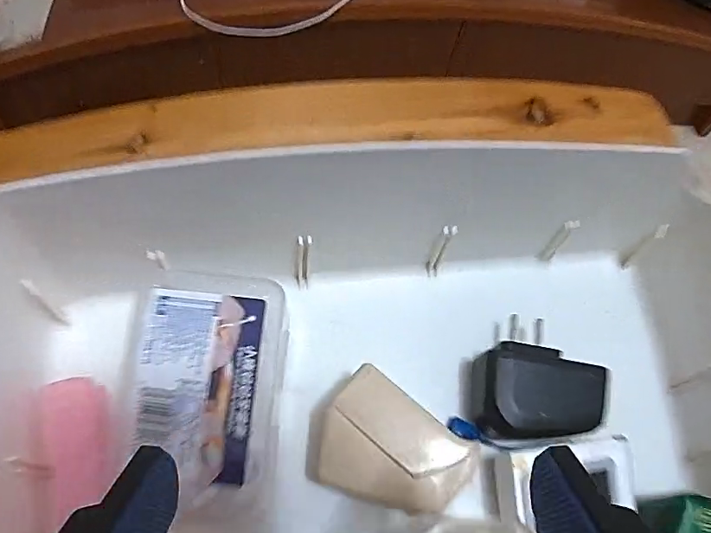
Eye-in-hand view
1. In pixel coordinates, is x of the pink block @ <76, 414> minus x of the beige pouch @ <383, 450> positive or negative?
negative
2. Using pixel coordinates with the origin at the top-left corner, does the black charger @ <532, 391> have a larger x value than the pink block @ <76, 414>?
yes
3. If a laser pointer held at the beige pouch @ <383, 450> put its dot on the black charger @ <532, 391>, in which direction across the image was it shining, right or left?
right
